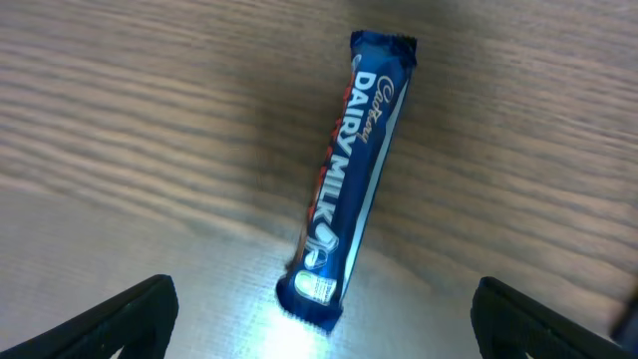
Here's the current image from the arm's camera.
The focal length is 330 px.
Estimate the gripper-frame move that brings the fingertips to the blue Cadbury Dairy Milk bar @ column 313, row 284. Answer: 3mm left, 38mm down, 43mm forward
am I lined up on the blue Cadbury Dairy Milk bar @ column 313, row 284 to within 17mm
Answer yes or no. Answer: no
